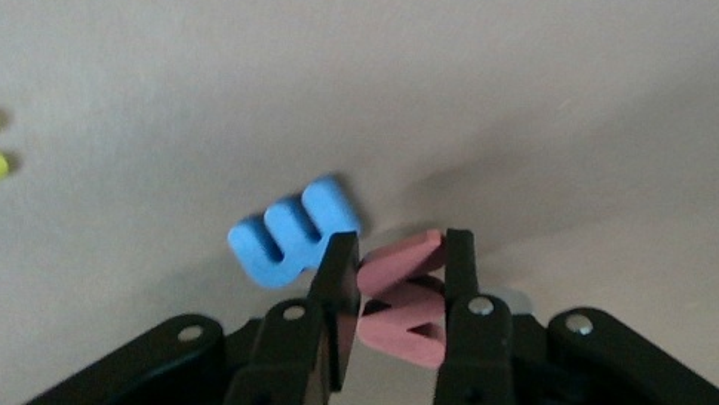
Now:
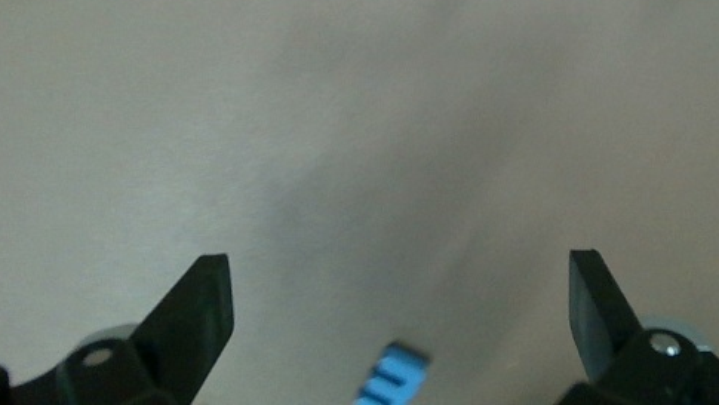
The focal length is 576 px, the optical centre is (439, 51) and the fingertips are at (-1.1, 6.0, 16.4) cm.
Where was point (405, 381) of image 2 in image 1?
[322, 233]
